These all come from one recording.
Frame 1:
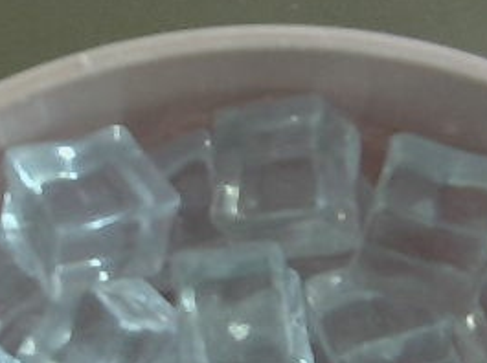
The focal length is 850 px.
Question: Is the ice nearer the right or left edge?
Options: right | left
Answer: left

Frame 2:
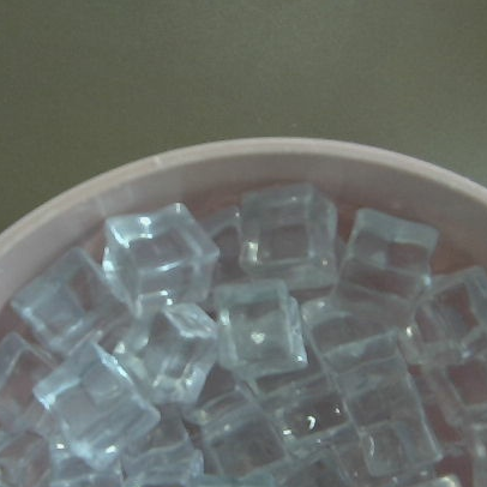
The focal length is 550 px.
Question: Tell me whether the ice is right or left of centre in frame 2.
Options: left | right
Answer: left

